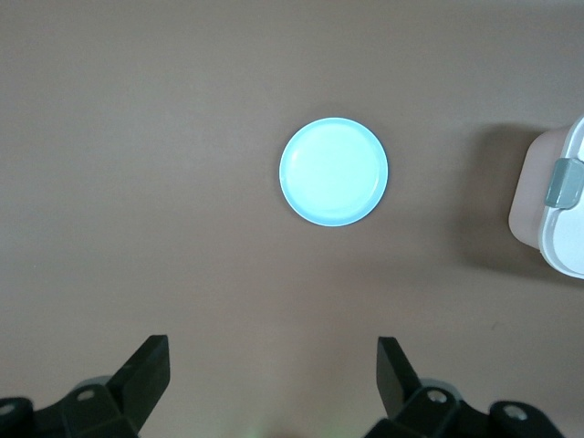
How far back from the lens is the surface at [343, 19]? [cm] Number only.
58.8
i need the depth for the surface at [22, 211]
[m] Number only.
0.669
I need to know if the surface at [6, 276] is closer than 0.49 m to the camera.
Nope.
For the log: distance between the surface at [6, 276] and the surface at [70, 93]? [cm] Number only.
38.1
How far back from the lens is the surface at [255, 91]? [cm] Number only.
61.3
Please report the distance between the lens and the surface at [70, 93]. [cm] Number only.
63.2
